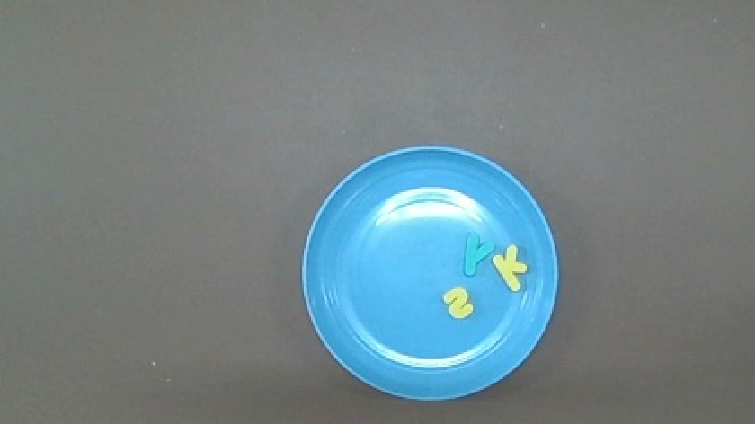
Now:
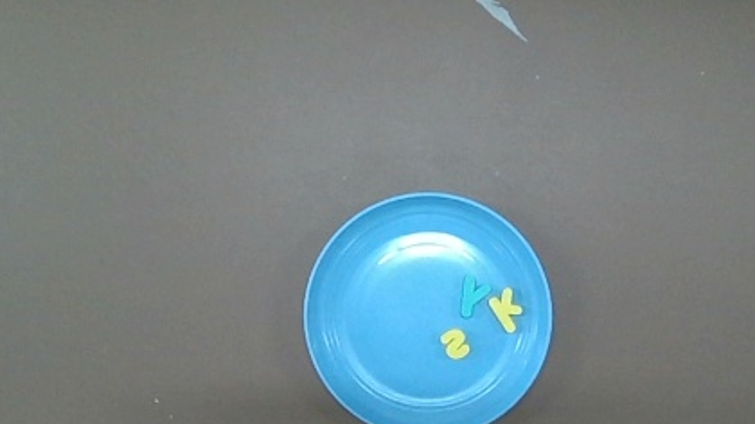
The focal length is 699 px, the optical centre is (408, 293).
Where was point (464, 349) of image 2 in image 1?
[468, 308]
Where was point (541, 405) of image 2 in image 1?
[547, 365]
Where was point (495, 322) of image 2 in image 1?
[499, 280]
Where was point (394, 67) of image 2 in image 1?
[394, 16]
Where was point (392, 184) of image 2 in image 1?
[393, 138]
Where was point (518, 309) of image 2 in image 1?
[523, 267]
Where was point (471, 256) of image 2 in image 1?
[475, 212]
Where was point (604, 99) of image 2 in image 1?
[612, 49]
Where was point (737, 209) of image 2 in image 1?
[750, 162]
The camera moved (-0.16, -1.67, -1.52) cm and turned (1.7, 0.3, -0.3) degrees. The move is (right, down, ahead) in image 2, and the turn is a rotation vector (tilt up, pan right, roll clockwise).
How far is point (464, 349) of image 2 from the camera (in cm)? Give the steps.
Same point in image 1: (468, 308)
Lens distortion: small
Corrected for the turn = (468, 308) rotated by (-1.7, -0.3, 0.3) degrees = (464, 329)
Shift in y = 329 − 349 = -20 px
Pixels from centre = 329 − 293 = 36 px
Depth = (focal length × move down − pixels from centre × move ahead) ÷ shift = (699 × (-1.67) − 36 × (-1.52)) ÷ (-20) = (-1167.33 − (-54.72)) ÷ (-20) = -1112.61 ÷ (-20) = 55.6 cm
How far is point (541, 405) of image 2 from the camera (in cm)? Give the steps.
Same point in image 1: (547, 365)
Lens distortion: small
Corrected for the turn = (547, 365) rotated by (-1.7, -0.3, 0.3) degrees = (543, 387)
Shift in y = 387 − 405 = -18 px
Pixels from centre = 387 − 293 = 94 px
Depth = (focal length × move down − pixels from centre × move ahead) ÷ shift = (699 × (-1.67) − 94 × (-1.52)) ÷ (-18) = (-1167.33 − (-142.88)) ÷ (-18) = -1024.45 ÷ (-18) = 56.9 cm
